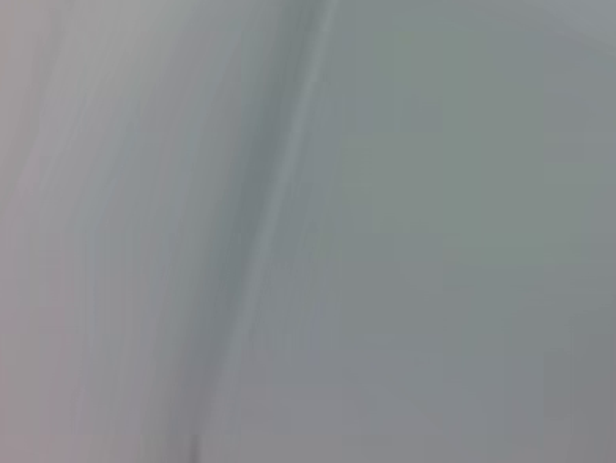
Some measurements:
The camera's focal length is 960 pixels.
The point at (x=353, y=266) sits 27.3in from the camera.
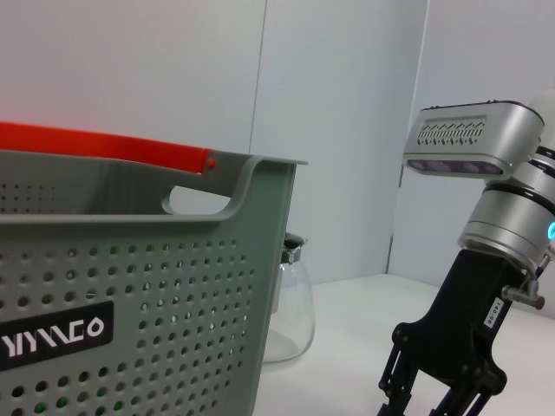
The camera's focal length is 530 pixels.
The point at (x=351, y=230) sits 34.7in from the camera.
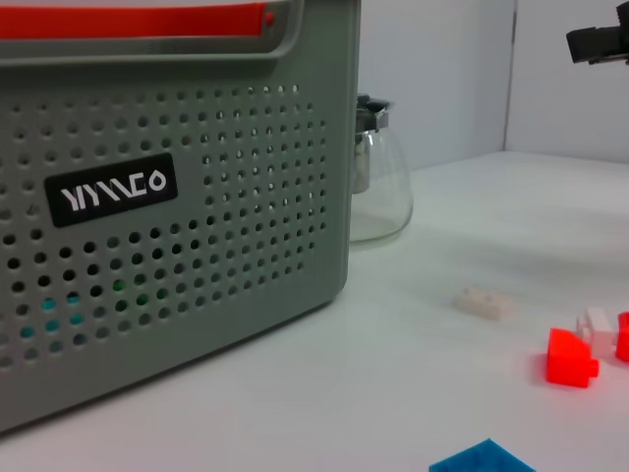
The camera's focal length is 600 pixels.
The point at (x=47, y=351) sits 10.3in from the camera.
